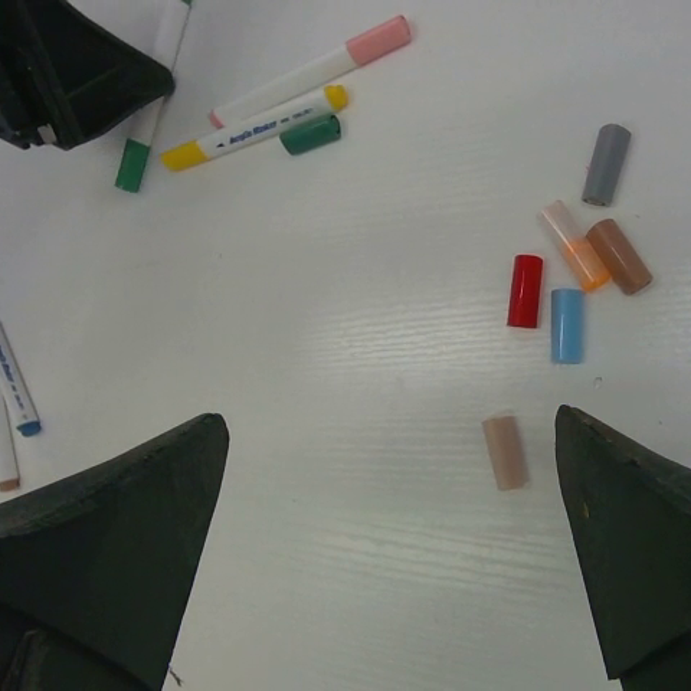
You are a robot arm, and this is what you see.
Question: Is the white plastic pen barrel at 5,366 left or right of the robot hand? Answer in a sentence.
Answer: The lateral correction needed for the white plastic pen barrel at 5,366 is to the left.

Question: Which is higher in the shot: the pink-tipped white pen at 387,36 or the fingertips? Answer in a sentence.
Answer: In the shot, the pink-tipped white pen at 387,36 appears higher than the fingertips.

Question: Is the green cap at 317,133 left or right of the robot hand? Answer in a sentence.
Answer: The lateral correction needed for the green cap at 317,133 is to the left.

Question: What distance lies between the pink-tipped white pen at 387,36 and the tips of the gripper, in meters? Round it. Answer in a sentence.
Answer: From the fingertips, the distance to the pink-tipped white pen at 387,36 comes to 0.21 m.

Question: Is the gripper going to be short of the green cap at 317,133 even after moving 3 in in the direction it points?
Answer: Yes

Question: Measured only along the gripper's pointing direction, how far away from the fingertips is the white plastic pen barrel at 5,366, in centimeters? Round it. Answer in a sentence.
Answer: In the pointing direction, the distance still to close between the jaws and the white plastic pen barrel at 5,366 is 16 cm.

